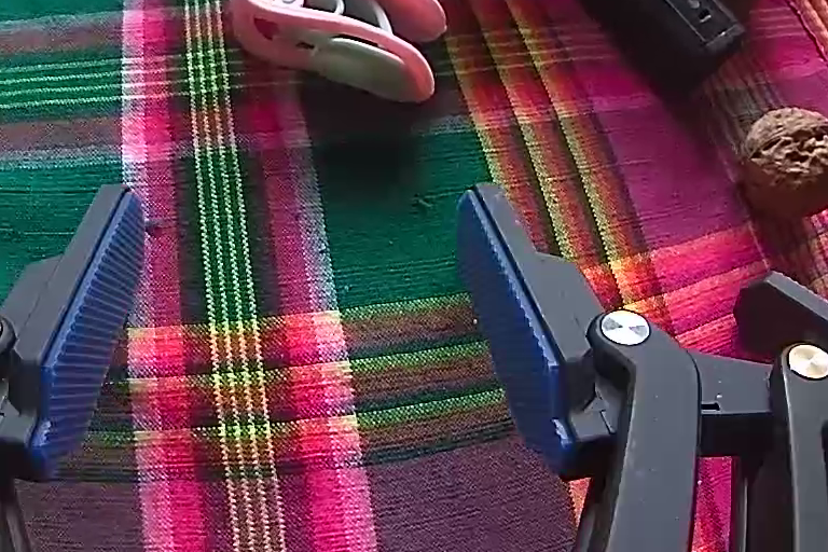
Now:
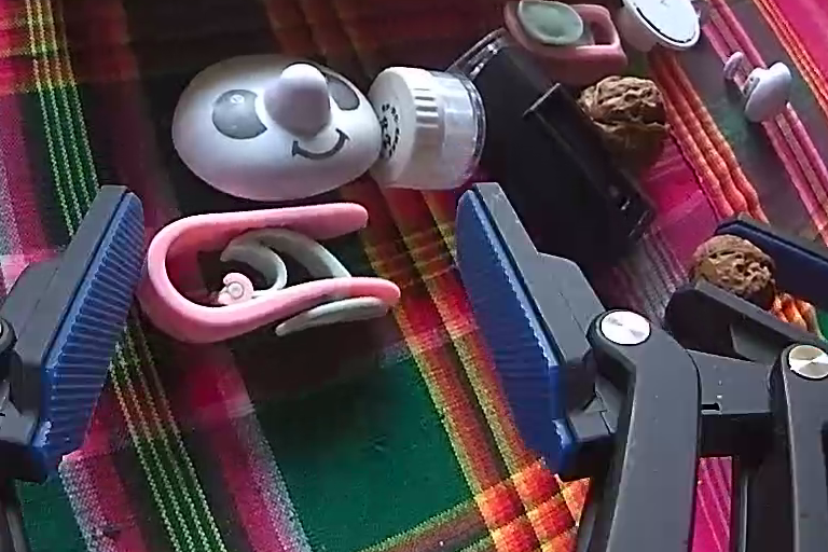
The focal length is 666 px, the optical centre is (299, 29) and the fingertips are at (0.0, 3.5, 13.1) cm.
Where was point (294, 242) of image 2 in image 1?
out of view
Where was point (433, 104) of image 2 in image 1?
out of view
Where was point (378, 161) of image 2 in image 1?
out of view
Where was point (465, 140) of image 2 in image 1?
out of view
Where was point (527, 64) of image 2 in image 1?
out of view
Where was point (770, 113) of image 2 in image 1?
out of view
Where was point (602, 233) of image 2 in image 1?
[680, 40]
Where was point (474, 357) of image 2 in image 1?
[539, 145]
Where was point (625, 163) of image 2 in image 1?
out of view
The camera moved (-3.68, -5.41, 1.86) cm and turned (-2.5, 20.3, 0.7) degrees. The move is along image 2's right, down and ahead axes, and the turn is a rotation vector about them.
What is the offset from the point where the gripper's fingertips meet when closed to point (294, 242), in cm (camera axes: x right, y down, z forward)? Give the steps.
Match in image 1: out of view, so can't triangulate
Estimated depth: about 12.2 cm
Right of the camera = (x - centre x) * depth / focal length = (294 - 299) * 12.2 / 666 = -0.1 cm
Down from the camera = (y - centre y) * depth / focal length = (242 - 29) * 12.2 / 666 = 3.9 cm
Offset = (right, down, depth) - fingertips = (-0.1, 3.9, 12.2) - (0.0, 3.5, 13.1) = (-0.1, 0.4, -0.9) cm
Is that point where the fingertips would close? yes
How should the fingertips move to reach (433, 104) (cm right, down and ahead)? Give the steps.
Match in image 1: out of view, so can't triangulate
Estimated depth: about 13.8 cm
Right of the camera = (x - centre x) * depth / focal length = (433 - 299) * 13.8 / 666 = 2.8 cm
Down from the camera = (y - centre y) * depth / focal length = (104 - 29) * 13.8 / 666 = 1.6 cm
Offset = (right, down, depth) - fingertips = (2.8, 1.6, 13.8) - (0.0, 3.5, 13.1) = (2.8, -1.9, 0.7) cm
Is that point where the fingertips would close? maybe
